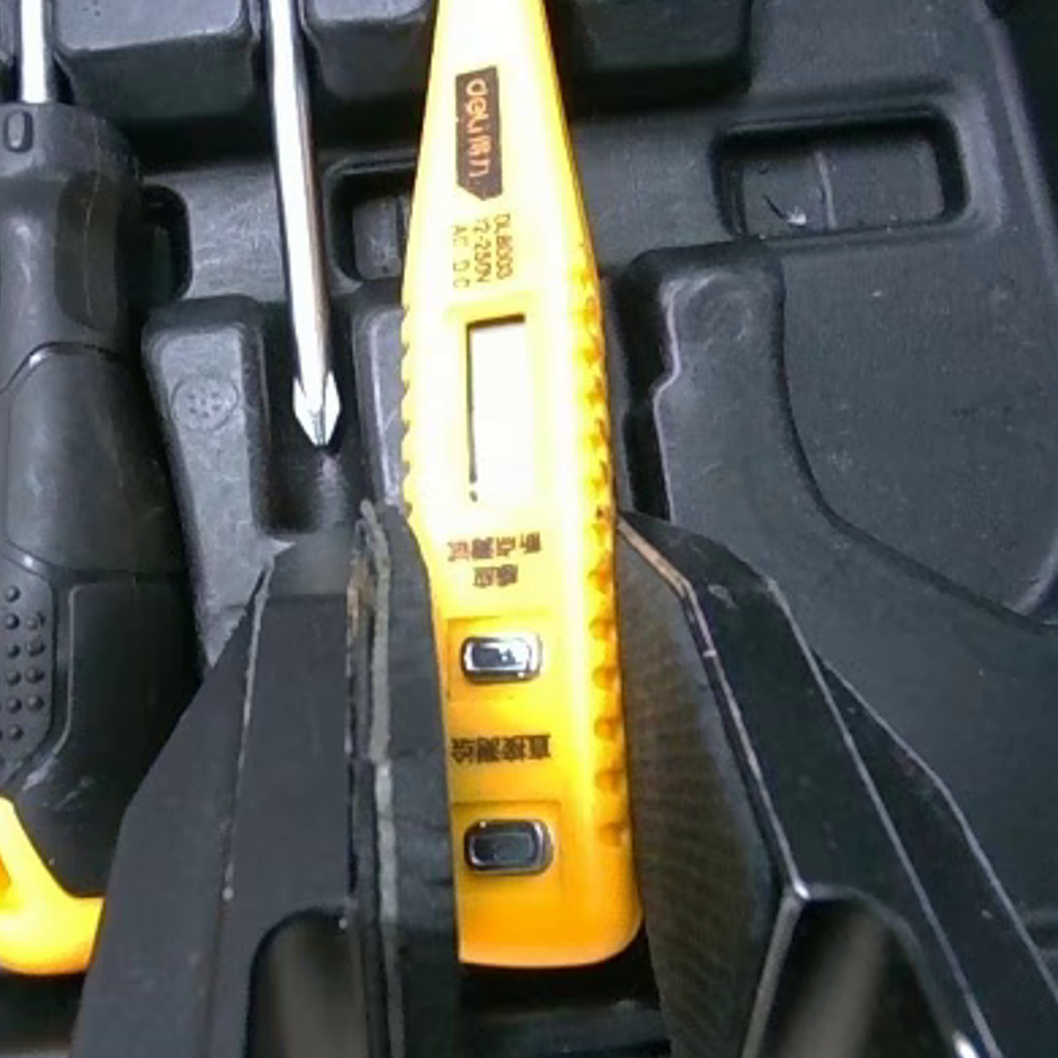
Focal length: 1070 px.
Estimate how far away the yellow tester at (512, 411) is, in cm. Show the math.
True size ≈ 1.8 cm
Edge pixels: (408, 418), (605, 405)
Size in the image = √((605 − 408)² + (418 − 405)²) = 197 px
Depth = focal length × true size / size in the image = 1070 × 1.8 / 197 = 9.8 cm
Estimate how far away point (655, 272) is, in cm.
11.1
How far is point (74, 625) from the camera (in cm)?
9.6
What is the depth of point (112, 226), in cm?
11.1
